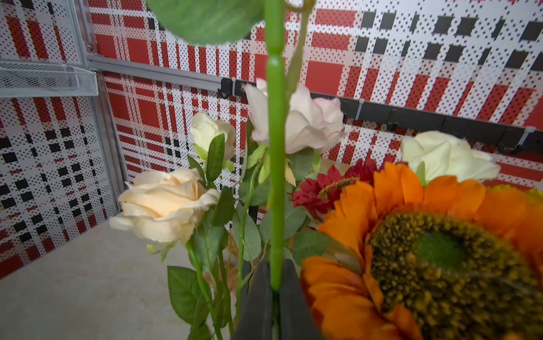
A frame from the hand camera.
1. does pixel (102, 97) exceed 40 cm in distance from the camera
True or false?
True.
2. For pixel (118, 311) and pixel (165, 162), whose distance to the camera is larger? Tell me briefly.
Pixel (165, 162) lies farther out.
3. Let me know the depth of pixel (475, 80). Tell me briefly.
The depth is 30.7 cm.
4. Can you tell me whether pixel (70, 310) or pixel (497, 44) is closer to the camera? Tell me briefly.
That's pixel (497, 44).
